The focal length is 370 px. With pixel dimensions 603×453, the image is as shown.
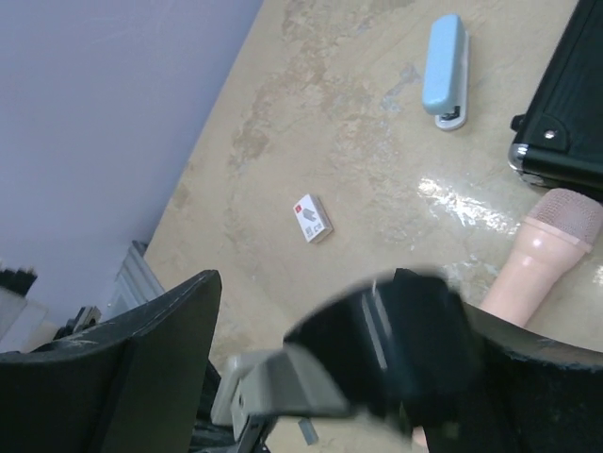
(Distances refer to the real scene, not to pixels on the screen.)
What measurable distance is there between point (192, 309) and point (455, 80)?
32.0 centimetres

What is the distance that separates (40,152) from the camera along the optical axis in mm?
561

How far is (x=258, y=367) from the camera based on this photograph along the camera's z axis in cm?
17.2

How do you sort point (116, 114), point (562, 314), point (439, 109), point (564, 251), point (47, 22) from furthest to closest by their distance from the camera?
point (116, 114), point (47, 22), point (439, 109), point (562, 314), point (564, 251)

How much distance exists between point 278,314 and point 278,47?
402 millimetres

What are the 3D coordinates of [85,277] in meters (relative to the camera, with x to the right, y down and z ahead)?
(-0.428, 0.087, 0.702)

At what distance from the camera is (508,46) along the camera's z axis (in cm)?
34.7

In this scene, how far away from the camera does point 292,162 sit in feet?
1.642

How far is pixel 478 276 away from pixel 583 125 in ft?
0.464

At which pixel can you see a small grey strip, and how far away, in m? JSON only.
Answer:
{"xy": [306, 431], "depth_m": 0.406}

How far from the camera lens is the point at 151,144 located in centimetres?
65.5

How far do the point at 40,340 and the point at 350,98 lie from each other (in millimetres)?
396

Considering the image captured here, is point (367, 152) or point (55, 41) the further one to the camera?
point (55, 41)

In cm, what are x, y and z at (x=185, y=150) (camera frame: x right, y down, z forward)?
(-23.3, -15.4, 69.7)

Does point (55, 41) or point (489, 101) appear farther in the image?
point (55, 41)

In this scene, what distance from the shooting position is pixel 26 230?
0.602 metres

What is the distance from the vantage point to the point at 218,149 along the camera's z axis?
2.030 feet

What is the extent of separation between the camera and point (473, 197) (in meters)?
0.342
